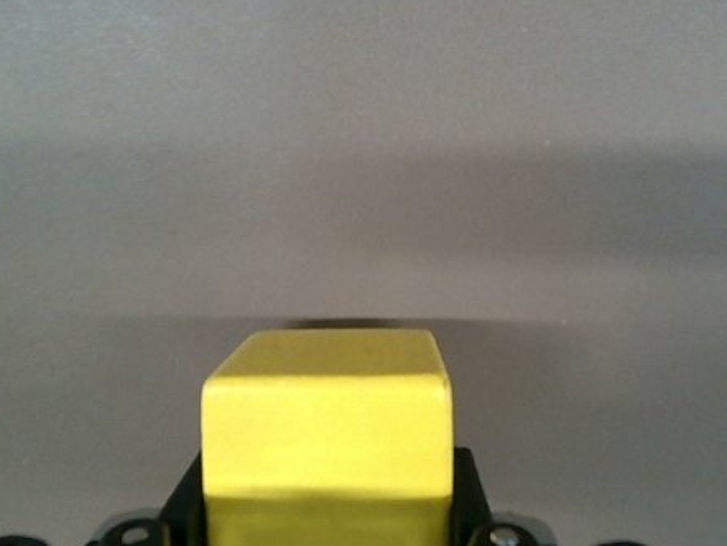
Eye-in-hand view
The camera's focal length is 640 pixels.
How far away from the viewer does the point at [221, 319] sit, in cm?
about 19.4 cm
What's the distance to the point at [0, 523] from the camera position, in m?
about 0.219 m
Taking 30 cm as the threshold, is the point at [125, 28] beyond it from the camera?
no
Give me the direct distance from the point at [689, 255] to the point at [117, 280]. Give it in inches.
about 6.6 in
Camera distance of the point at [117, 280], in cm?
about 19.2 cm
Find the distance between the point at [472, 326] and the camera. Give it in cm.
about 18.9 cm
